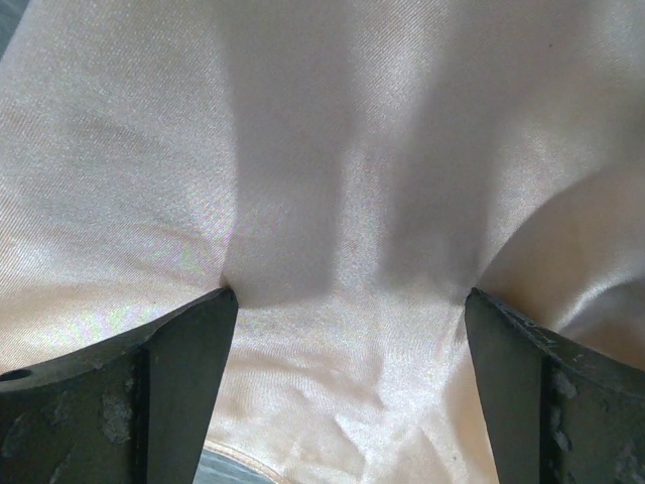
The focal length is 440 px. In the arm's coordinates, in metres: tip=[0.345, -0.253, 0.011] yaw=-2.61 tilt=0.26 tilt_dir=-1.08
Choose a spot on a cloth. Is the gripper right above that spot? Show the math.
Cloth: pixel (352, 158)
Going straight down, the gripper lands at: (346, 295)
Gap right in the image ~ 0.002 m
Gap up in the image ~ 0.053 m
Image right, in the arm's axes = (cos(yaw), sin(yaw)) = (cos(-2.61), sin(-2.61)) = (-0.862, -0.507)
Image up, in the arm's axes = (-sin(yaw), cos(yaw)) = (0.507, -0.862)
Move = gap right * image right + gap up * image up = 0.002 * (-0.862, -0.507) + 0.053 * (0.507, -0.862) = (0.025, -0.047) m
New position = tip + move = (0.345, -0.253) + (0.025, -0.047) = (0.370, -0.300) m
Length of the move = sqrt(0.025**2 + (-0.047)**2) = 0.053 m
Lined up (within 0.02 m)? 0.053 >= 0.02, so no
